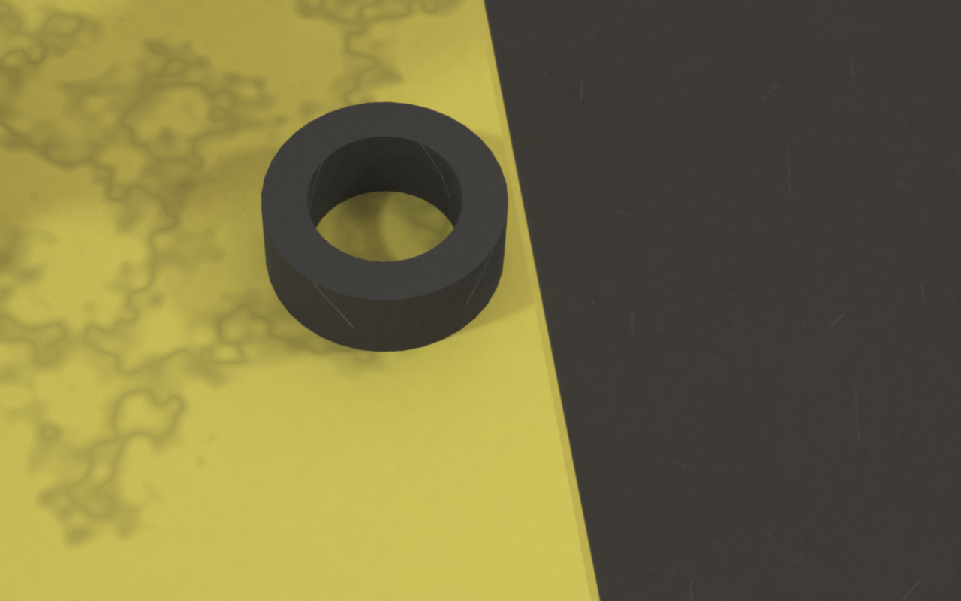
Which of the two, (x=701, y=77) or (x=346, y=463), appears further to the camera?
(x=701, y=77)

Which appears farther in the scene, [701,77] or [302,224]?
[701,77]

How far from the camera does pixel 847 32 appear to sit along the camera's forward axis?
1.352m

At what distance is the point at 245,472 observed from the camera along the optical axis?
1.402 ft

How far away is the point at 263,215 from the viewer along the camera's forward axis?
439mm

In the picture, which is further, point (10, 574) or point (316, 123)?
point (316, 123)

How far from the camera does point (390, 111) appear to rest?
17.93 inches

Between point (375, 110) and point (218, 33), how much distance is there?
0.055 m

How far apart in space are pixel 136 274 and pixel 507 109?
0.867 metres

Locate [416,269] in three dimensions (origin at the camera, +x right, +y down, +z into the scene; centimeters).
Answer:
(-1.3, -0.6, 43.3)

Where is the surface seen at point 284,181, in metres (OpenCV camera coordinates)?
(-0.040, -0.024, 0.444)

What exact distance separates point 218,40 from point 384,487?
0.122m

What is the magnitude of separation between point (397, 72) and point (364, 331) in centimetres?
7.5

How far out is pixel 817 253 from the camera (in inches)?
49.43

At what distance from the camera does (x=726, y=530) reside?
1152 millimetres

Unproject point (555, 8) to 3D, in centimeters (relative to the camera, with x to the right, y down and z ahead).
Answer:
(4.7, -18.3, 135.5)

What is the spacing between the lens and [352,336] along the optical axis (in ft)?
1.446

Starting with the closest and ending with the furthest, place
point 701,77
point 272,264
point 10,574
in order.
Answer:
point 10,574 < point 272,264 < point 701,77

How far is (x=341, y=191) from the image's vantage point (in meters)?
0.462

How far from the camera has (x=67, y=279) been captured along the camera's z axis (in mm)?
452

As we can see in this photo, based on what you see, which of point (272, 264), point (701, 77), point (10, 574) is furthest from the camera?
point (701, 77)

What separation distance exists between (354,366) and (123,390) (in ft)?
0.154
